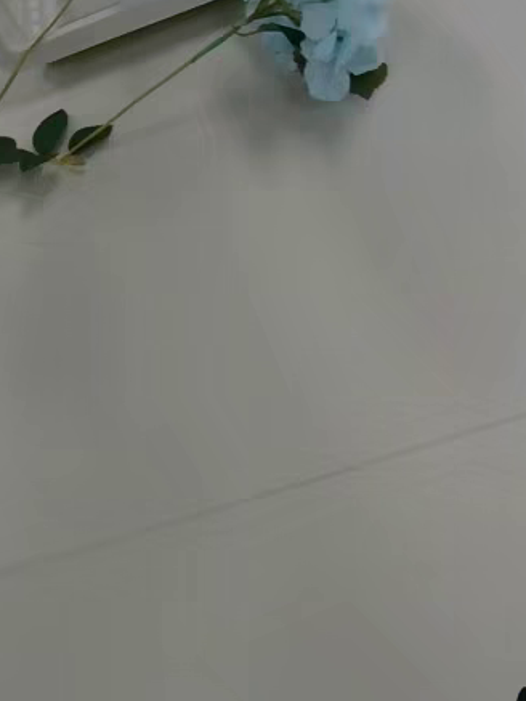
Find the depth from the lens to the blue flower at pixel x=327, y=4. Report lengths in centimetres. 44.5 cm
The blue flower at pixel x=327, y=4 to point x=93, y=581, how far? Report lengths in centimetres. 40.3 cm
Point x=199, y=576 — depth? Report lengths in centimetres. 33.5 cm
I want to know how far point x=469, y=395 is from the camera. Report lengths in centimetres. 36.1 cm
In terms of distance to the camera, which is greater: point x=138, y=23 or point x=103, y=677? point x=138, y=23
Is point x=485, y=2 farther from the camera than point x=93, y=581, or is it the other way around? point x=485, y=2
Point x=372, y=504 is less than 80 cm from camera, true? yes
